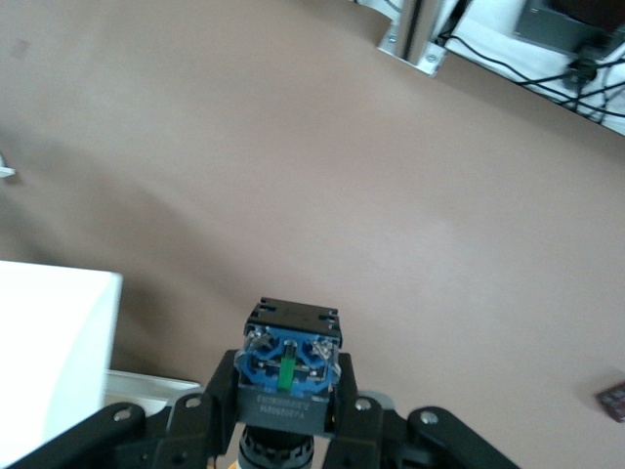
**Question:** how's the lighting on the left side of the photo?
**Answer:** bright white object, soft shadows

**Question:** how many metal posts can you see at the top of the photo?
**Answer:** there's one metal post.

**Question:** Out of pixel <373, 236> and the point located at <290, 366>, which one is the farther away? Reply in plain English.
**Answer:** It's pixel <373, 236>.

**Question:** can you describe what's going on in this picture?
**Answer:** a black gripper at the bottom is holding a small siemens switch part with a clear blue section and a green piece in the middle. behind it is a plain beige surface, with a bright white object on the left and a metal post and black cables at the top right.

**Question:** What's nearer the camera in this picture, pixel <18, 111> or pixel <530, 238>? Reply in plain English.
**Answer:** Looks like pixel <530, 238>.

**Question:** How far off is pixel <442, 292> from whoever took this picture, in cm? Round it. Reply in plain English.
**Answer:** Around 47 cm.

